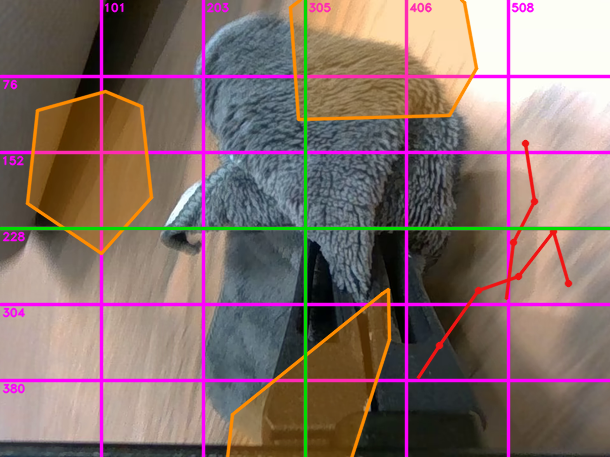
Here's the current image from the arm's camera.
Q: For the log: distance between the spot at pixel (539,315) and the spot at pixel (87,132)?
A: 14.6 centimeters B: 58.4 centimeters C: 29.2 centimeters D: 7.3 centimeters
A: C
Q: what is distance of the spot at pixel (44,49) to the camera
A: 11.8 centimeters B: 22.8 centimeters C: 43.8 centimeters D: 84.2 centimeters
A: B
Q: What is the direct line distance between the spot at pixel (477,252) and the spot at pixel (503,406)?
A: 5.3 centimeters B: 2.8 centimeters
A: A
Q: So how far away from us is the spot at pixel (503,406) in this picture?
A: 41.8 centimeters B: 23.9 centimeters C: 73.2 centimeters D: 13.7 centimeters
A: D
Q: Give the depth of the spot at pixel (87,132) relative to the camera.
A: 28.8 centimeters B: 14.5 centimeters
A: A
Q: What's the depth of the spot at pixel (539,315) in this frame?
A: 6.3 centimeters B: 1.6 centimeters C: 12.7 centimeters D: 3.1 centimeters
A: C
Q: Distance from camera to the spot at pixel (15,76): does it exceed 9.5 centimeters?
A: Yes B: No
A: A
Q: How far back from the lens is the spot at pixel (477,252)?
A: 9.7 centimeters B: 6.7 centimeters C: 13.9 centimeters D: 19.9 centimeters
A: C
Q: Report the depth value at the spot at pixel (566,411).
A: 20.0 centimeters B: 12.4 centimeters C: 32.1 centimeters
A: B
